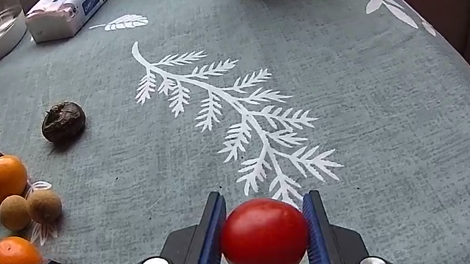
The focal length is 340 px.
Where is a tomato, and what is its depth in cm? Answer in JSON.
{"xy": [265, 240], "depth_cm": 9.8}
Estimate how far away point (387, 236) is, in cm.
17.4
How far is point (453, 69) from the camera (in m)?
0.26
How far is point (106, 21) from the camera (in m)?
0.44
